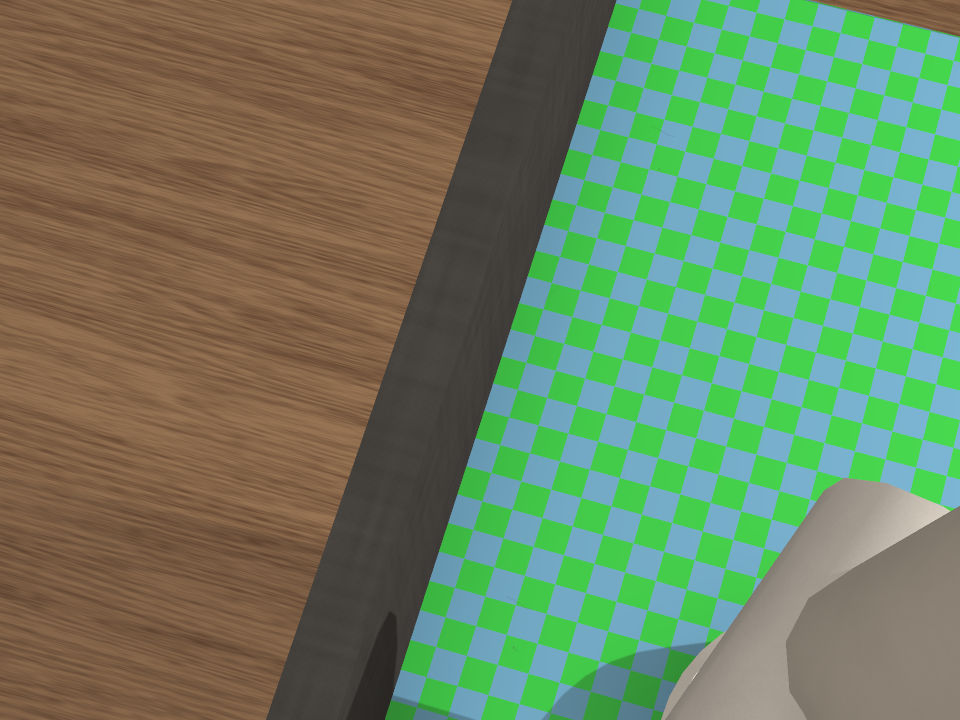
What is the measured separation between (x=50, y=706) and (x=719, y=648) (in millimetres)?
1165

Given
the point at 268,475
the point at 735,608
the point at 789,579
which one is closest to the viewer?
the point at 789,579

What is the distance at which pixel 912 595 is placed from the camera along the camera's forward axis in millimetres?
505

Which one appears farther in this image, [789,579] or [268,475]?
[268,475]

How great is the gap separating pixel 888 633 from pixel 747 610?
11.4cm

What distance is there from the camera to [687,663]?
2.513 ft

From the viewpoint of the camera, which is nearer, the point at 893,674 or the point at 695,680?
the point at 893,674

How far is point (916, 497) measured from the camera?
2.019ft

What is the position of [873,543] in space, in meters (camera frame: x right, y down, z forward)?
(0.107, 0.050, 0.612)

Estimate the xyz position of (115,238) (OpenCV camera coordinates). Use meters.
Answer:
(-0.302, -0.101, 1.863)

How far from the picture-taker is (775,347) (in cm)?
81.0

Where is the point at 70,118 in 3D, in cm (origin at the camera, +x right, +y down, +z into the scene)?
(-34.7, -20.5, 190.8)

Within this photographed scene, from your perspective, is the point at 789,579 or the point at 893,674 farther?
the point at 789,579

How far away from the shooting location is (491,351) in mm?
779

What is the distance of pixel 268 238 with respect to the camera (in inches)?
73.24

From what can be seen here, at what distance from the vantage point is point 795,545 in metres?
0.633

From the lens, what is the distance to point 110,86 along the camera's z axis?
1919 mm

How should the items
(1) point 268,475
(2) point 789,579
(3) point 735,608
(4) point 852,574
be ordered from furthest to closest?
(1) point 268,475 → (3) point 735,608 → (2) point 789,579 → (4) point 852,574

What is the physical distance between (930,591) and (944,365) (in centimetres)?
32.4

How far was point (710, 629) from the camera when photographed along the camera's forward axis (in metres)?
0.770

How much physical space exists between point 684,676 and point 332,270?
1.146m

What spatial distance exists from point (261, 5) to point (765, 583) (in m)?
1.390

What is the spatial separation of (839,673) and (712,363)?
0.871 ft
